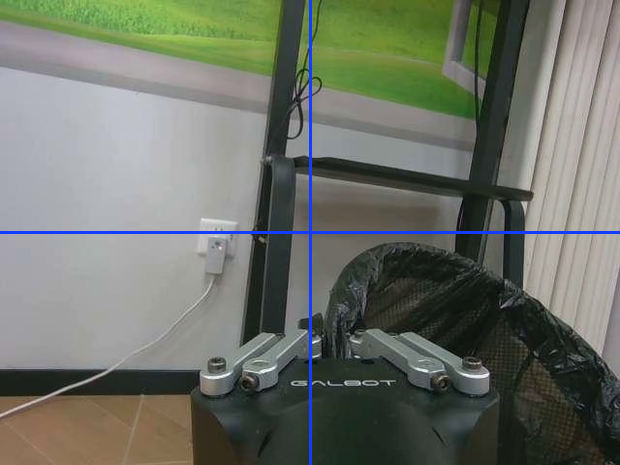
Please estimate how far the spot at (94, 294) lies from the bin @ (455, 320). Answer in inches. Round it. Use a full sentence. The segment joining the spot at (94, 294) and the bin @ (455, 320) has a length of 32 in.
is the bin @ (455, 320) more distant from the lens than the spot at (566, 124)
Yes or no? no
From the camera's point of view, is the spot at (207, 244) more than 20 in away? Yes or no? yes
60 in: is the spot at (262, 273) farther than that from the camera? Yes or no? no
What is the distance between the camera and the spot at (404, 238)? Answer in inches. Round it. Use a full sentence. Seen from the camera, the spot at (404, 238) lies at a depth of 40 in.
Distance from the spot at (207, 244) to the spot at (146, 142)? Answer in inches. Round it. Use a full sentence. The segment joining the spot at (146, 142) and the spot at (207, 244) has a length of 10 in.
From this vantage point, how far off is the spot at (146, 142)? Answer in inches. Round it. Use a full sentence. In camera coordinates, the spot at (146, 142) has a depth of 33 in.
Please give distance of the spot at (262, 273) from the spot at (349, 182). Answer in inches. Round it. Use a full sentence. In the real scene, the spot at (262, 273) and the spot at (349, 182) are separated by 13 in, point to point.
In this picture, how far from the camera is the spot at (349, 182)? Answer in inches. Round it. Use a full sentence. In camera coordinates, the spot at (349, 182) has a depth of 38 in.
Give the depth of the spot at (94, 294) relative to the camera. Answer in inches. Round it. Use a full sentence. From where the picture was taken, the spot at (94, 294) is about 33 in away.
